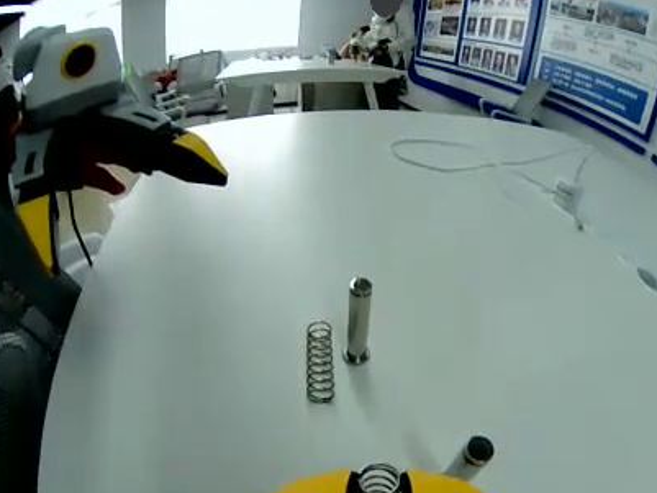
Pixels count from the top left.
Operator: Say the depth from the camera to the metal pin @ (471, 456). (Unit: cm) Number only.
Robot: 9.6
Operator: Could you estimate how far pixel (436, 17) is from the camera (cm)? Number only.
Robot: 345.4
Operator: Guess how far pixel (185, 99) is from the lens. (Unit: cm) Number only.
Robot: 256.8
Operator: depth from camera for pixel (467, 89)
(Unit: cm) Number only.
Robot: 318.6
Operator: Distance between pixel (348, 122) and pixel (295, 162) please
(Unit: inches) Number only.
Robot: 10.5
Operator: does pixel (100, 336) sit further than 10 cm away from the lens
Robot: Yes.
